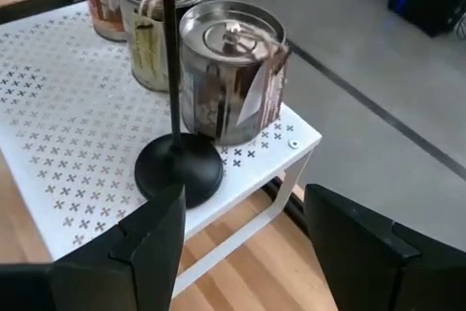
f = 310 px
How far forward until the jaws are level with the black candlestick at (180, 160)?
It's 115 millimeters.

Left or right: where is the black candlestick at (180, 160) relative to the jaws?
The black candlestick at (180, 160)? left.

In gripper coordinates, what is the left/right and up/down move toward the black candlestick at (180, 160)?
Move 41 millimeters left and 37 millimeters down.

